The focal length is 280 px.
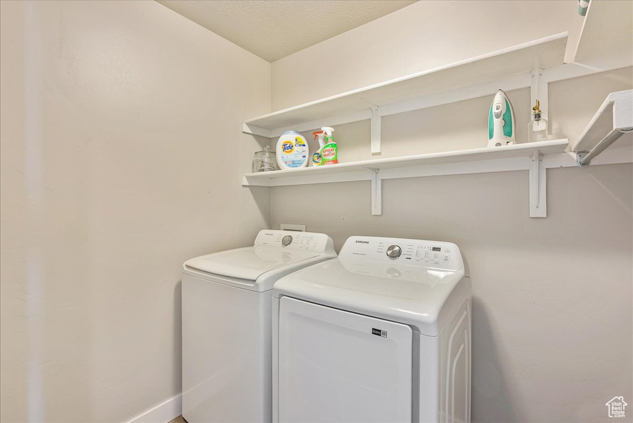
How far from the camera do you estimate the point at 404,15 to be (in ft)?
5.49

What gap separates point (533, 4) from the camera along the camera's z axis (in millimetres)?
1316

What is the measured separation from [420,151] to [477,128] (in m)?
0.30

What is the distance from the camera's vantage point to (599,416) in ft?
3.92

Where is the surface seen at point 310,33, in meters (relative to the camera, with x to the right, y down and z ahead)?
(-0.04, -1.21, 1.94)

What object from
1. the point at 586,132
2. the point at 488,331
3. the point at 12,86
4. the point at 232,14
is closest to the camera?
the point at 586,132

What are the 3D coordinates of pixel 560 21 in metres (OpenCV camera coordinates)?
(1.09, -0.85, 1.27)

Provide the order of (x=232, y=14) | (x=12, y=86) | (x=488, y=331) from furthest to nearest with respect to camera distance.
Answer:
1. (x=232, y=14)
2. (x=488, y=331)
3. (x=12, y=86)

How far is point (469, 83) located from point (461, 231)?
76 centimetres

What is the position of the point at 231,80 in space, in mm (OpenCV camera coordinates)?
(-595, -919, 1989)

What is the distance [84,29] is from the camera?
4.38 feet

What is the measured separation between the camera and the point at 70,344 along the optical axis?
1295 mm

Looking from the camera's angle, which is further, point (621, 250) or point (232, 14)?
point (232, 14)

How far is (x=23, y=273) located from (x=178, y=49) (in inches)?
54.3

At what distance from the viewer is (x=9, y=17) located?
45.0 inches

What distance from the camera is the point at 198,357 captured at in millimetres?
1480

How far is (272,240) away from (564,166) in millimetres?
1618

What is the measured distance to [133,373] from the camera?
1.49m

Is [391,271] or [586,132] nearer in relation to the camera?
[586,132]

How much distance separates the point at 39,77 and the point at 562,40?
2.11 metres

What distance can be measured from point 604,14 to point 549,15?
1.46ft

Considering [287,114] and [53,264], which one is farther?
[287,114]

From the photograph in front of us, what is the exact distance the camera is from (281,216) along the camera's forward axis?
2.24 metres
